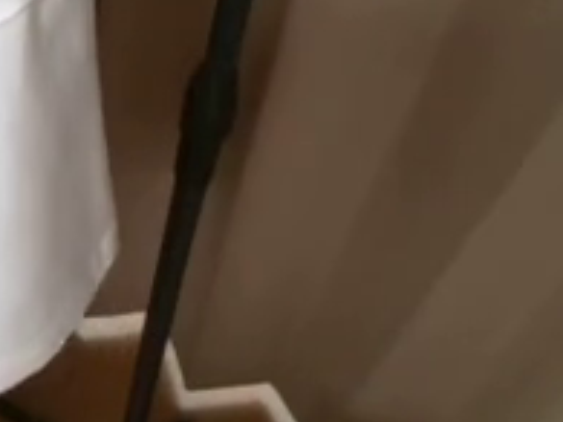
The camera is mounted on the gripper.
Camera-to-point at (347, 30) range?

Approx. 80.3 centimeters

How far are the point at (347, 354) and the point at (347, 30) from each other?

Approx. 46.3 centimeters

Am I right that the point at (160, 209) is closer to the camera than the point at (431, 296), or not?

No

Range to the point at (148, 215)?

Approx. 115.6 centimeters

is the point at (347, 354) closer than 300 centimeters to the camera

Yes

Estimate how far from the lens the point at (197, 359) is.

Approx. 128.4 centimeters

